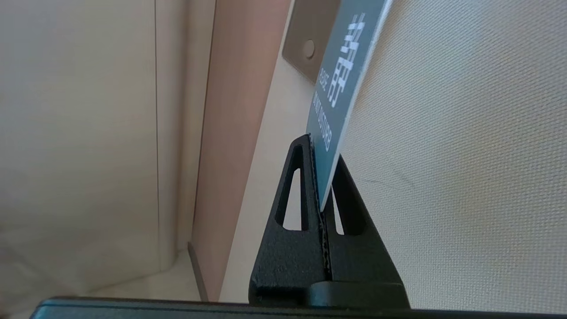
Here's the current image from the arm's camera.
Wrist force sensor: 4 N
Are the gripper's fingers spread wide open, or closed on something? Closed on something
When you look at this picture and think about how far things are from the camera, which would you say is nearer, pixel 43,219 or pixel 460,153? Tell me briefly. pixel 460,153
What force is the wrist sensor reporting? 4 N
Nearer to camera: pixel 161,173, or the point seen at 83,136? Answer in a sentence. It's the point seen at 83,136.
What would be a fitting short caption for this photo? Black gripper holding a printed card
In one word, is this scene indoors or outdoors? Indoors
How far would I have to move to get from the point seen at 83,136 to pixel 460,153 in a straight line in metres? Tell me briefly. Roughly 0.599 m in a straight line.
